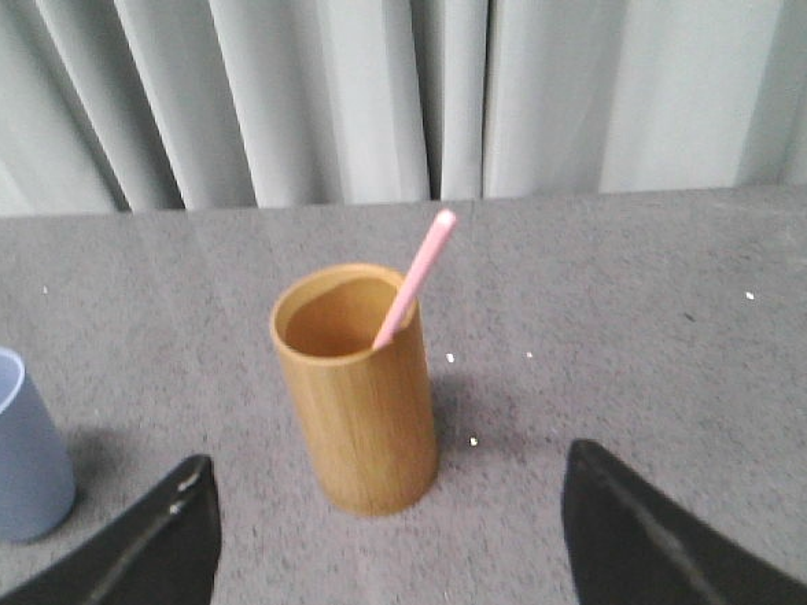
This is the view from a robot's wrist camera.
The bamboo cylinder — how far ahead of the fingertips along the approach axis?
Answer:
206 mm
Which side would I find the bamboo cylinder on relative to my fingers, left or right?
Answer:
left
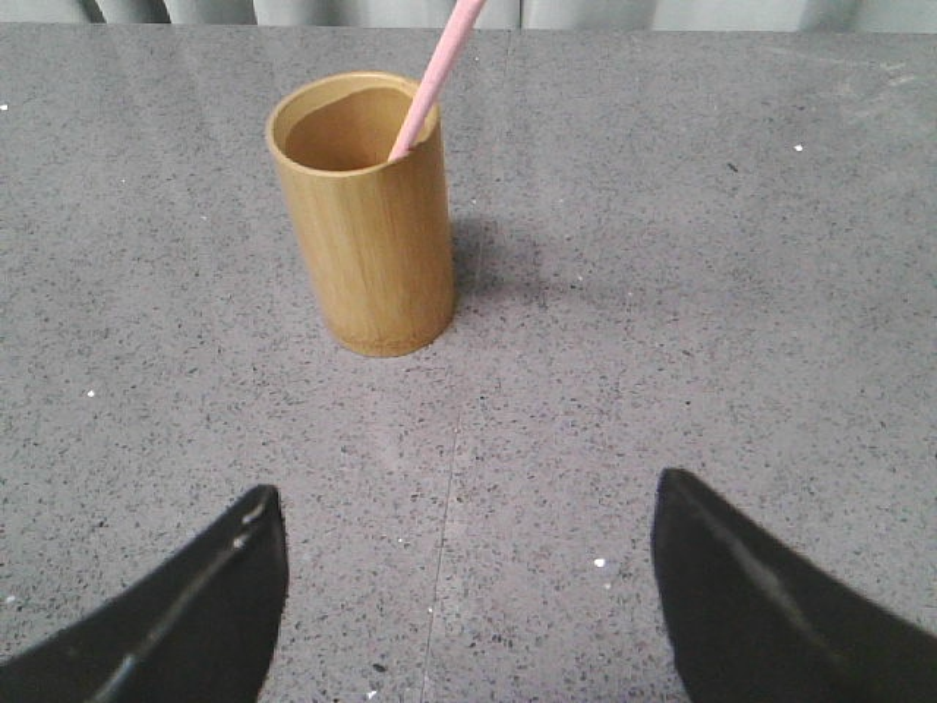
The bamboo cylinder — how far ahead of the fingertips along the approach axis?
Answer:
223 mm
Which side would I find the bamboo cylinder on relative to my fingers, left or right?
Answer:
left
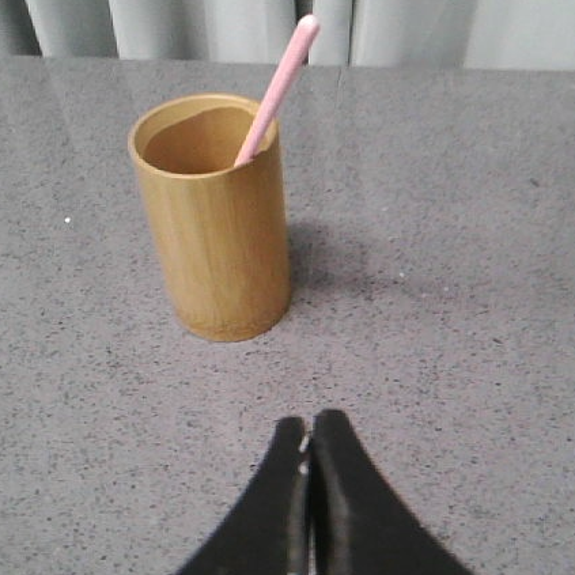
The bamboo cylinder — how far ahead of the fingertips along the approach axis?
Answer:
237 mm
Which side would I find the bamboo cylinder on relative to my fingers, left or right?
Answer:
left
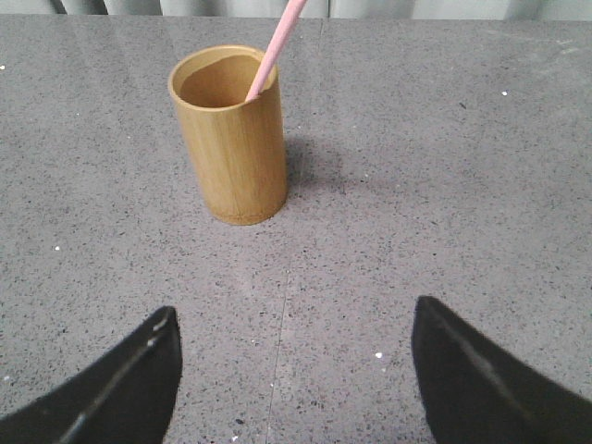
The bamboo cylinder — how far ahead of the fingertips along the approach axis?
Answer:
223 mm
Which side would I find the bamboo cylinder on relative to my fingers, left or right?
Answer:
left
